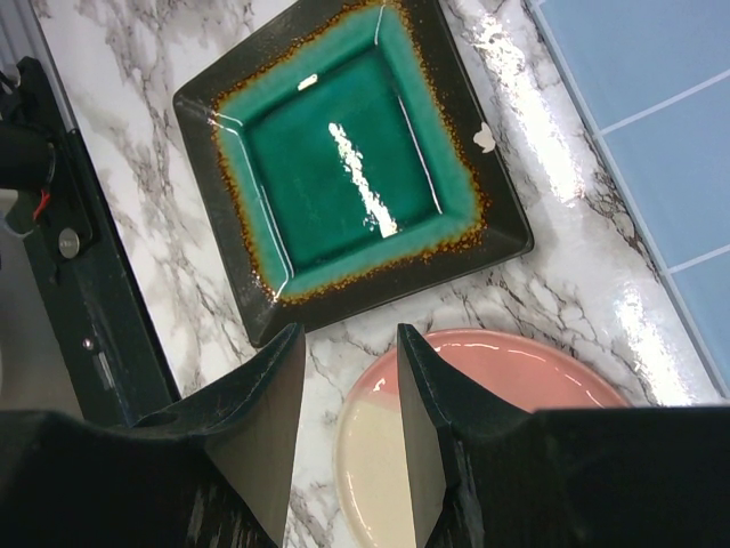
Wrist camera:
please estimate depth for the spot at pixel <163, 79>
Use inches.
Around 14.8 in
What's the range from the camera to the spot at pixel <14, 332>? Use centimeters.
Around 49.1 cm
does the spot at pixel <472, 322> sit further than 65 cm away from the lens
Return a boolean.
False
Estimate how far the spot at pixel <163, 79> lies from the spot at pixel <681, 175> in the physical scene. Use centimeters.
Around 38.5 cm
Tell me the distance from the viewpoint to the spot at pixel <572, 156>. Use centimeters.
Around 25.6 cm
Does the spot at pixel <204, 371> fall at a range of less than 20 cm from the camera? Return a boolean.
False
